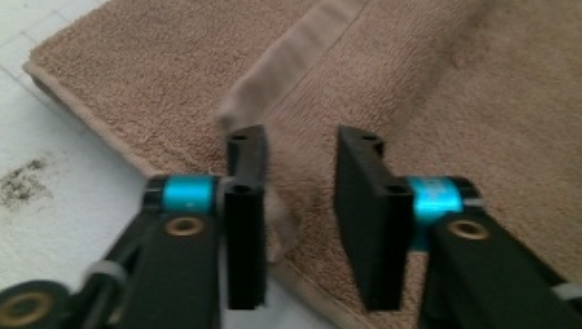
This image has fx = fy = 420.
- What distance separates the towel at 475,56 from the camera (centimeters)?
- Seen from the camera, the towel at 475,56 lies at a depth of 20.6 centimetres.
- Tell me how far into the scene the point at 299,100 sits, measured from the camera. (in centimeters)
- The point at 299,100 is at a depth of 17.4 centimetres.
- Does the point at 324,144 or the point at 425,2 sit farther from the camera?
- Of the point at 324,144 and the point at 425,2, the more distant from the viewpoint is the point at 425,2.
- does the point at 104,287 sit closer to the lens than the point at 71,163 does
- Yes.
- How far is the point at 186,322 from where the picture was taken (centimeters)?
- From where the picture was taken, the point at 186,322 is about 5.0 centimetres away.
